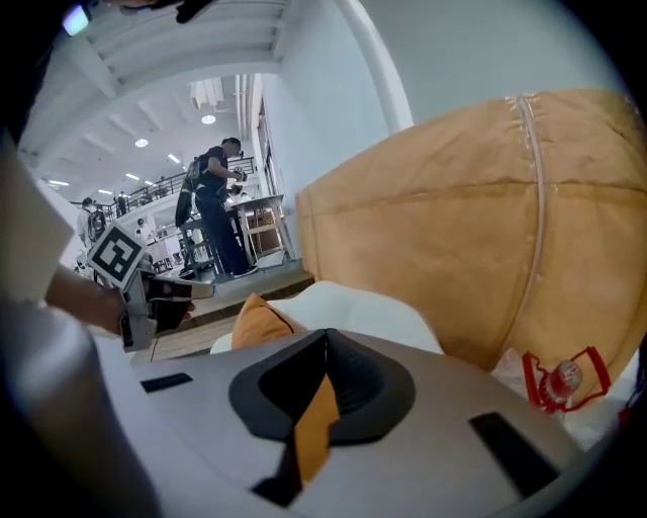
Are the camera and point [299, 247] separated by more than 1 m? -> Yep.
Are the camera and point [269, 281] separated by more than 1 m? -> Yep.
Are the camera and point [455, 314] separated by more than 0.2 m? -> Yep.
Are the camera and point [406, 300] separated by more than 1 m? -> Nope.
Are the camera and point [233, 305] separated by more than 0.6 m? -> Yep.
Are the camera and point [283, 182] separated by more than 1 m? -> Yep.
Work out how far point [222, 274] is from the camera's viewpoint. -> 1.69 m.
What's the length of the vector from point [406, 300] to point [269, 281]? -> 1.28 m.
